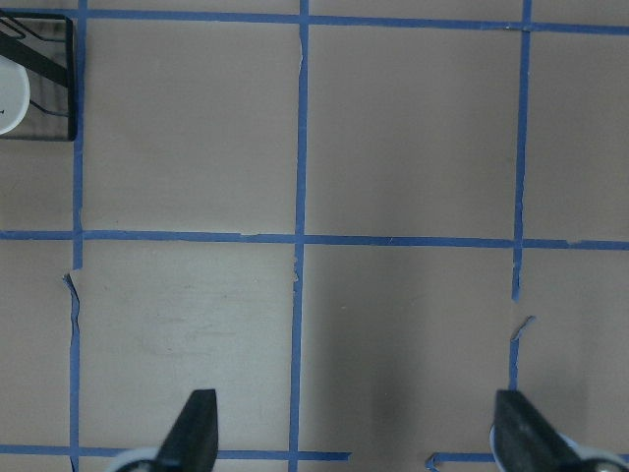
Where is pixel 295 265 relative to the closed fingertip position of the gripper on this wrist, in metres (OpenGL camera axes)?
(-0.038, 0.026, -0.337)

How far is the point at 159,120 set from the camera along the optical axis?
0.492 meters

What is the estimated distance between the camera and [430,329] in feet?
1.645

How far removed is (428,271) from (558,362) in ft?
0.583

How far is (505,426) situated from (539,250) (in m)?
0.411

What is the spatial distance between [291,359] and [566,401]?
310 mm

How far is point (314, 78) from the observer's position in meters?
0.494

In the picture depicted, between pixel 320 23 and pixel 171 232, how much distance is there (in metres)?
0.279

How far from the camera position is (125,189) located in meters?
0.493

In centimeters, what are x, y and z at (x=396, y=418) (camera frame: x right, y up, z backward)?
(8.6, -20.2, -50.3)

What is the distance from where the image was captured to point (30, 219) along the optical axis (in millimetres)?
492

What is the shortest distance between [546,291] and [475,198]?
131 mm

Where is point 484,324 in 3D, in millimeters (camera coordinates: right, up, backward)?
(182, -99, -502)

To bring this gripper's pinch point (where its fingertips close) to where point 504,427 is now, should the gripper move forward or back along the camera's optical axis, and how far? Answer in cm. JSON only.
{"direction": "back", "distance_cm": 2.3}

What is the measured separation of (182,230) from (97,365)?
17.4cm

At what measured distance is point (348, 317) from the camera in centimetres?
50.0

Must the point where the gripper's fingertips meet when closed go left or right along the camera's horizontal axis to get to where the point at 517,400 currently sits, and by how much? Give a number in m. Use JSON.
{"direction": "right", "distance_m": 0.047}

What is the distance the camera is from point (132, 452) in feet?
1.629

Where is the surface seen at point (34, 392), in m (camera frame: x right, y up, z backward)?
(-0.311, -0.173, -0.496)

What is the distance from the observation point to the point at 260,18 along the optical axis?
0.492 meters

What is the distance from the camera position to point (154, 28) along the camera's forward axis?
1.608 feet

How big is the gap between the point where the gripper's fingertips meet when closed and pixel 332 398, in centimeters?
36.2
